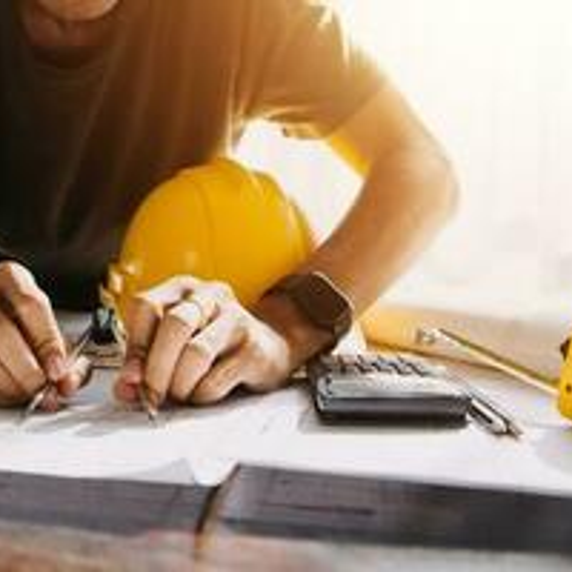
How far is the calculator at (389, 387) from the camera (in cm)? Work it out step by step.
Endpoints: (310, 390), (467, 391)
Physical size ≈ 9.3 cm
Apparent size = √((467 - 310)² + (391 - 390)²) = 157 px
Focal length ≈ 1030 px
Distance from the camera = focal length × physical size / apparent size = 1030 × 9.3 / 157 = 61.0 cm
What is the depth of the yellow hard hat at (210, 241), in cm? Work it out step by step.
Endpoints: (121, 243), (315, 242)
Physical size ≈ 16.0 cm
Apparent size = √((315 - 121)² + (243 - 242)²) = 194 px
Distance from the camera = focal length × physical size / apparent size = 1030 × 16.0 / 194 = 84.9 cm
